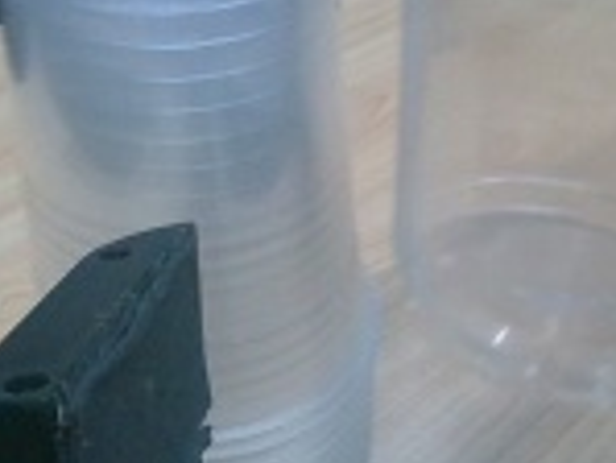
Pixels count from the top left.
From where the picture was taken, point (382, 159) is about 39.9 cm away.
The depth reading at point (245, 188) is 14.6 cm.
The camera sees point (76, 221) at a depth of 15.2 cm.
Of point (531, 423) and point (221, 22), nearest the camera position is point (221, 22).
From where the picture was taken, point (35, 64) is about 14.1 cm away.
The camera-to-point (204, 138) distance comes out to 14.0 cm.
